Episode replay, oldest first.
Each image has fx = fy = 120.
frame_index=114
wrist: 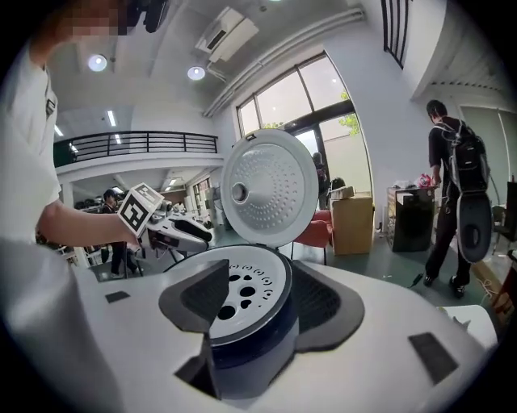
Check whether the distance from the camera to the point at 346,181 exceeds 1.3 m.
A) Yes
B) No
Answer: A) Yes
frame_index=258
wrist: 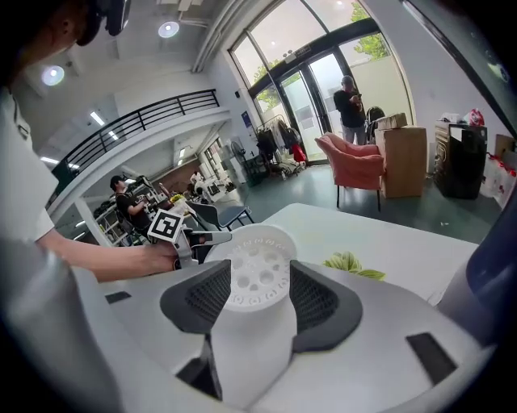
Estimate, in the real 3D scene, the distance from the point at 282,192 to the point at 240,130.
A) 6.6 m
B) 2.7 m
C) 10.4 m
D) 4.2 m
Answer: B) 2.7 m
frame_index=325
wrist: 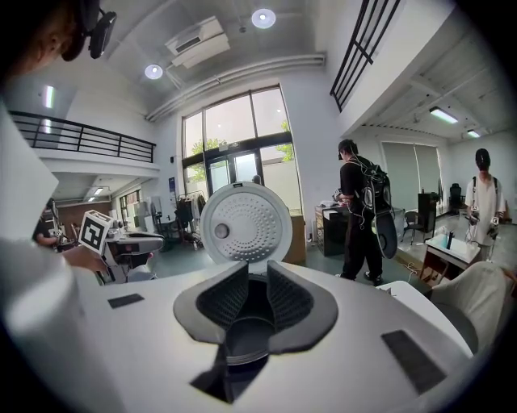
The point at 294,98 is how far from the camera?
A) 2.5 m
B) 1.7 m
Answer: A) 2.5 m
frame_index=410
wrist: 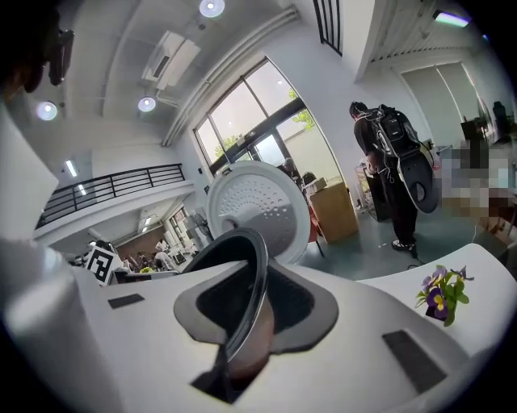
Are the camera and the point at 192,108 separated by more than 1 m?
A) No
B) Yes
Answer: B) Yes
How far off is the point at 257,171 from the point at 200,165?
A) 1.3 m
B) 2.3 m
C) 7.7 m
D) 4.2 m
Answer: D) 4.2 m
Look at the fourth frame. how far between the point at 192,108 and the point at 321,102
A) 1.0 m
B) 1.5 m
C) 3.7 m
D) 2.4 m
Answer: C) 3.7 m
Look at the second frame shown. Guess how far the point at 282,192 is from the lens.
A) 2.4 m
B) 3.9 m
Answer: A) 2.4 m
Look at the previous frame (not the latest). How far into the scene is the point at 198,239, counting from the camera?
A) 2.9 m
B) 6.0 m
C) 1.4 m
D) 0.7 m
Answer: A) 2.9 m
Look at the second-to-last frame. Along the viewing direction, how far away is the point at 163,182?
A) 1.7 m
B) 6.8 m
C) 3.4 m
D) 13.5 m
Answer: C) 3.4 m
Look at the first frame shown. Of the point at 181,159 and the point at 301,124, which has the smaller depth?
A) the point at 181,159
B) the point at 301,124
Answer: B) the point at 301,124
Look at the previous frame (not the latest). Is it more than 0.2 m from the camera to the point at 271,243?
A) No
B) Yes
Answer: B) Yes
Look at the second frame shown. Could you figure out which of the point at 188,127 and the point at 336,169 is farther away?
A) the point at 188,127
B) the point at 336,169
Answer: A) the point at 188,127
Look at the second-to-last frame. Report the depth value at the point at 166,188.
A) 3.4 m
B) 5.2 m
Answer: A) 3.4 m
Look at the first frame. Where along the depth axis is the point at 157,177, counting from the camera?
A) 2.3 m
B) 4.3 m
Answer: B) 4.3 m
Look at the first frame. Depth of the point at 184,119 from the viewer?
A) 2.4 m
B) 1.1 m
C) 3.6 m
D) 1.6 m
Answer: C) 3.6 m
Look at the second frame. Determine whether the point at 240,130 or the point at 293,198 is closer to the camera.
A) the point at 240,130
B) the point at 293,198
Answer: B) the point at 293,198
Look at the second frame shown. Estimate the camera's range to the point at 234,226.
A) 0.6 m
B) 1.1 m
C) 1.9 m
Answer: C) 1.9 m
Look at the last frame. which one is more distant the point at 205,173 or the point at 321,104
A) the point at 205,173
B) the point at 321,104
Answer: A) the point at 205,173
